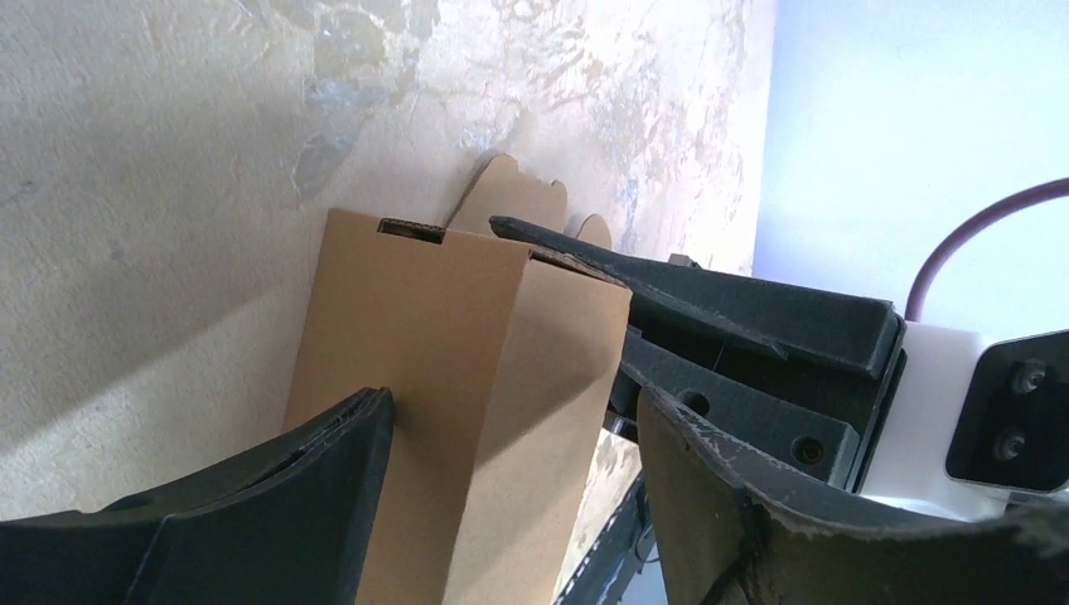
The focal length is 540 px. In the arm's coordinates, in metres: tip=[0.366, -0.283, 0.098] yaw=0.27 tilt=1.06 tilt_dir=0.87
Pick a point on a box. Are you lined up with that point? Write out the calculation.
Box: pixel (469, 320)
Where the gripper would land if lowered vertically: (514, 399)
Gap right in the image ≈ -0.010 m
Gap up in the image ≈ 0.025 m
Image right, in the arm's axes = (cos(yaw), sin(yaw)) = (cos(0.27), sin(0.27)) = (0.964, 0.267)
Image up, in the arm's axes = (-sin(yaw), cos(yaw)) = (-0.267, 0.964)
Move = gap right × image right + gap up × image up = -0.010 × (0.964, 0.267) + 0.025 × (-0.267, 0.964) = (-0.016, 0.021) m
New position = tip + move = (0.366, -0.283) + (-0.016, 0.021) = (0.350, -0.262) m
Length of the move = √((-0.016)² + 0.021²) = 0.026 m
Lined up (within 0.02 m)? 0.026 ≥ 0.02, so no
